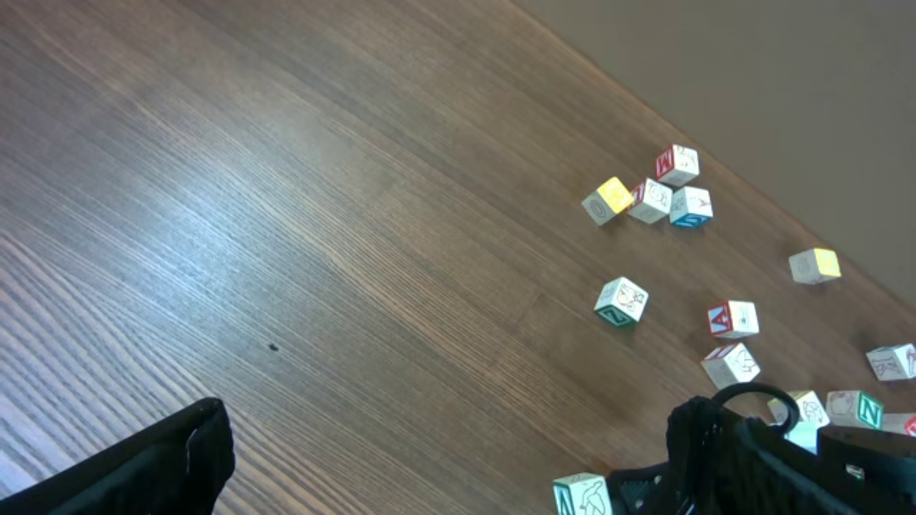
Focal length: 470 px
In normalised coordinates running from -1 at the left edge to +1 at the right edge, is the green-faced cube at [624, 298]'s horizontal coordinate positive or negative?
Positive
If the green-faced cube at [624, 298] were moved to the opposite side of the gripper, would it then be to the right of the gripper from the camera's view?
No
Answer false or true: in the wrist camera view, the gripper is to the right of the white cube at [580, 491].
False
